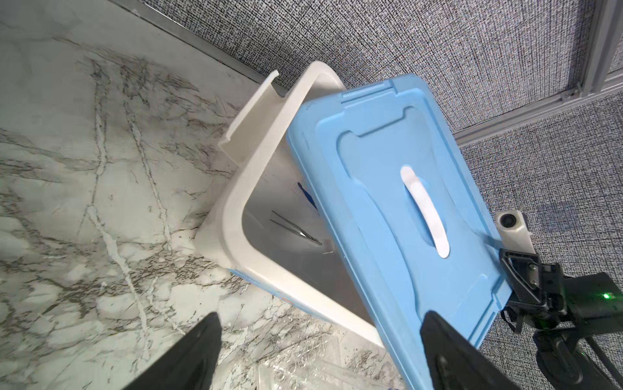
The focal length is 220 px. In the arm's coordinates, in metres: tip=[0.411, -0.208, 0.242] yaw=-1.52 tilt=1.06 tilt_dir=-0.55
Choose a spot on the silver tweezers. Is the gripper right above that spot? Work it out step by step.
Silver tweezers: at (296, 231)
Going straight down, the gripper lands at: (174, 299)
Error right in the picture ≈ 0.165 m
Error up in the picture ≈ 0.094 m
Picture right, in the arm's axes = (cos(yaw), sin(yaw)) = (cos(-1.52), sin(-1.52)) = (0.051, -0.999)
Picture up, in the arm's axes = (-sin(yaw), cos(yaw)) = (0.999, 0.051)
Move = error right × picture right + error up × picture up = 0.165 × (0.051, -0.999) + 0.094 × (0.999, 0.051) = (0.102, -0.160) m
New position = tip + move = (0.411, -0.208) + (0.102, -0.160) = (0.513, -0.368) m
Length of the move = √(0.102² + (-0.160)²) = 0.190 m
Lined up (within 0.02 m)? 0.190 ≥ 0.02, so no
